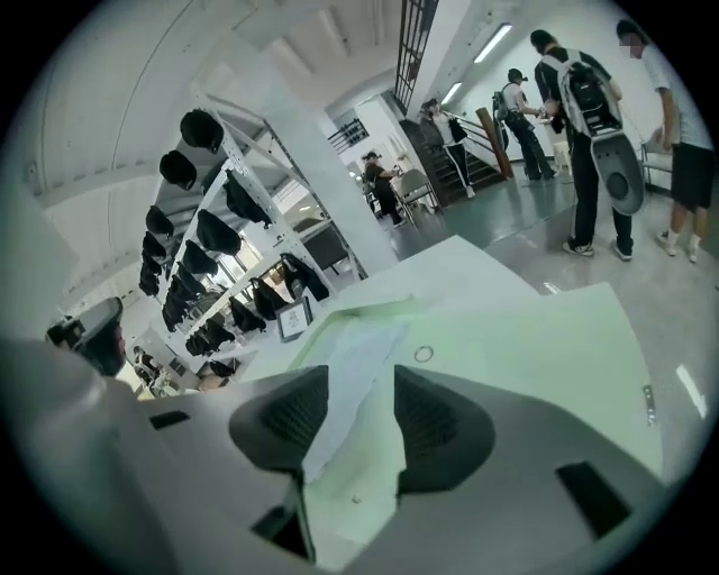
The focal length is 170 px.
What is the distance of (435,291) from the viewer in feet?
1.063

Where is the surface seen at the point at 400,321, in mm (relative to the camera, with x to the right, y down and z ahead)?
(79, 68, 309)

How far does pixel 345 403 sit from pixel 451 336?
186 millimetres

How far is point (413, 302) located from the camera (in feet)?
0.886

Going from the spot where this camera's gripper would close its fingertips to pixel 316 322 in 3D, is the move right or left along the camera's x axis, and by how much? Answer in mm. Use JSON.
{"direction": "left", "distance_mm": 87}

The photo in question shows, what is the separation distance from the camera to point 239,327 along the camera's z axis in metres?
0.852

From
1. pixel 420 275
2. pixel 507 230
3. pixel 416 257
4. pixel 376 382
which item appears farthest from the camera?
pixel 507 230

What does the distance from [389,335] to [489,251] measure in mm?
1244

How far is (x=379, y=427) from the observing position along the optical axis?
0.173 meters

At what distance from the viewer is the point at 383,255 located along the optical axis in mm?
1098

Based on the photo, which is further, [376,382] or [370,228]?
[370,228]

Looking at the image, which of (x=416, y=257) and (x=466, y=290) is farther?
(x=416, y=257)

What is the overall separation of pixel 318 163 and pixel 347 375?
3.475 feet

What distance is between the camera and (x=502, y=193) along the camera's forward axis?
1.649 m

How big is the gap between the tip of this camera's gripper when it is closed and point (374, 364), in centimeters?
17.4

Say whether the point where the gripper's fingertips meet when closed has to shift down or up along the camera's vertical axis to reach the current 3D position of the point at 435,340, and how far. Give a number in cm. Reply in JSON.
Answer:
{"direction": "down", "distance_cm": 3.0}

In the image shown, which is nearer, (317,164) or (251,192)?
(251,192)

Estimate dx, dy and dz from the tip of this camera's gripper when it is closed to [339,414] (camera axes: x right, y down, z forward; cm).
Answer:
(-2.0, 13.7, 10.5)

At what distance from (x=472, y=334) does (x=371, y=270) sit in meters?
0.960

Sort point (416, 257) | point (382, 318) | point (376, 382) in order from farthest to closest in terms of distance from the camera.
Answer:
point (416, 257) > point (382, 318) > point (376, 382)

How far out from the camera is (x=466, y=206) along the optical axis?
197.7 centimetres

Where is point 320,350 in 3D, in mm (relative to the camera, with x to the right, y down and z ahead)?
(-82, 143, 350)

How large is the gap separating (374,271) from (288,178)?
89.1 cm

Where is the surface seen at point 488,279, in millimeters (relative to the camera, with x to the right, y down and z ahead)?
(232, -12, 260)

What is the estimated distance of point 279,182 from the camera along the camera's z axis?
40.06 inches

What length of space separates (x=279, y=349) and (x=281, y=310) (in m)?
0.130

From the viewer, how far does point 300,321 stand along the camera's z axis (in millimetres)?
484
